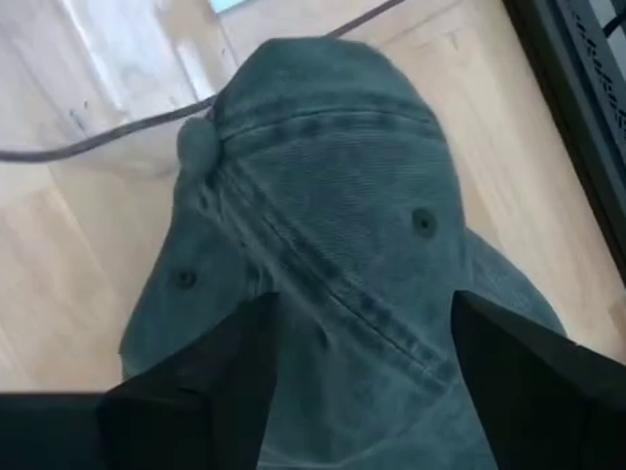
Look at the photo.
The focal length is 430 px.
1. So is the cloth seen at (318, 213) left of the fingers, or right of them? Tell me briefly.
The cloth is positioned to the gripper's left.
2. How far must the end effector move forward until its tips are level with the cloth? Use a full sentence.
Depth-wise, along the approach, the cloth lies in front of the fingers by 1.0 cm.
3. Report the cloth's offset above or below the gripper's aim line in the tool frame. Use a full sentence.
In the tool frame, the up-or-down offset from the tool line to the cloth is 2.2 cm up.
